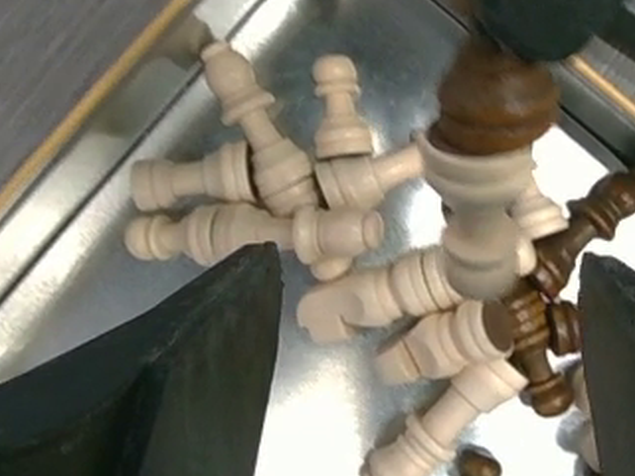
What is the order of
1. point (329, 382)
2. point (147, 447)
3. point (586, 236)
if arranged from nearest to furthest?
point (147, 447)
point (586, 236)
point (329, 382)

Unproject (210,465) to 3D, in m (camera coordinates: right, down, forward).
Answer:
(-0.012, 0.027, 0.109)

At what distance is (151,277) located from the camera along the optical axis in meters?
0.247

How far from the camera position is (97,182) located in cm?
24.6

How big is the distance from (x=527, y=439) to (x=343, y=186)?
0.291 ft

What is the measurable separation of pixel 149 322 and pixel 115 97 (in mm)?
101

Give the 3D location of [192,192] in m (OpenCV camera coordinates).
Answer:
(-0.032, -0.013, 0.234)

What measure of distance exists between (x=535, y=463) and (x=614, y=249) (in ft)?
0.210

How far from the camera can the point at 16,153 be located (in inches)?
9.94

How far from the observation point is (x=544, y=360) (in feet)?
0.740

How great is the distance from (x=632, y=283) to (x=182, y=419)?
65 mm

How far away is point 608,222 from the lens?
221 millimetres

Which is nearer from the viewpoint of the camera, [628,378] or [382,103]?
[628,378]

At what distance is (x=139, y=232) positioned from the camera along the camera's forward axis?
234 millimetres

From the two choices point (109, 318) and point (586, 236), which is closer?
point (586, 236)

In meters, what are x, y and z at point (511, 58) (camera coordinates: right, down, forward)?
(0.024, -0.022, 0.101)

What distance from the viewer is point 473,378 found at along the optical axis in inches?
8.80

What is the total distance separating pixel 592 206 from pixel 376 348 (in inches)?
2.82

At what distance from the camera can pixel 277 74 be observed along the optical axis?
0.241 meters

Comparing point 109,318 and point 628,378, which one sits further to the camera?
point 109,318

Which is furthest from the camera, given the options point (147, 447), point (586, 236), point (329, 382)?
point (329, 382)

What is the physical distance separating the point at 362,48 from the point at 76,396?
0.169 meters

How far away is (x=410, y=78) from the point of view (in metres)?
0.238
